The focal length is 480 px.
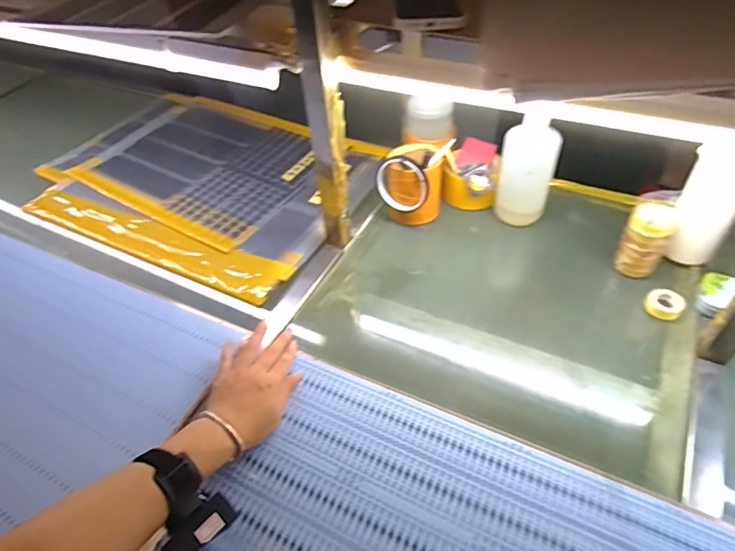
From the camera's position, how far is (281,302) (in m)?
0.678

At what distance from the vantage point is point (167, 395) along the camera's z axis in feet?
2.102

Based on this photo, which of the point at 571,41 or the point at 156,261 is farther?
the point at 156,261

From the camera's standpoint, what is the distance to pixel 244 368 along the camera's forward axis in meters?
0.549

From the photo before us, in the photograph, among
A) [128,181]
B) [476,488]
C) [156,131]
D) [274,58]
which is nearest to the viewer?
[476,488]

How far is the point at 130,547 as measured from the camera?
0.384 m

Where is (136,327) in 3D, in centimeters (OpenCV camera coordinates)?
(-32.5, 7.2, 66.1)

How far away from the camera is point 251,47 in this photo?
55.5 cm

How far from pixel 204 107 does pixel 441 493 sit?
898 millimetres

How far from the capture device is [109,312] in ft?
2.160

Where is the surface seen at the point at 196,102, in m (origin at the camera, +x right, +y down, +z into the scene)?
(-0.372, -0.376, 1.031)

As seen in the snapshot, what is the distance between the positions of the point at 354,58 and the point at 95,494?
20.83 inches

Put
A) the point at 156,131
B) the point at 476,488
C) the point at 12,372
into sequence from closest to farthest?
1. the point at 476,488
2. the point at 12,372
3. the point at 156,131

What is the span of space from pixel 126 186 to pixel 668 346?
0.862m

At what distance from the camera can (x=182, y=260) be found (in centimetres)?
73.4

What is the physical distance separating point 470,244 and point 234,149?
49.2 cm

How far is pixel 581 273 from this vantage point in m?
0.731

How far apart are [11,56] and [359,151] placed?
89.0 centimetres

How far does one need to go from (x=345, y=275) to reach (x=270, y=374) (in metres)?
0.207

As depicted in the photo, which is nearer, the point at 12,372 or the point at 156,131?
the point at 12,372

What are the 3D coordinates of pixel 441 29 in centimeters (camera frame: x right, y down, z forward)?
(7.9, -26.6, 53.0)

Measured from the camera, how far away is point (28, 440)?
61.1 centimetres
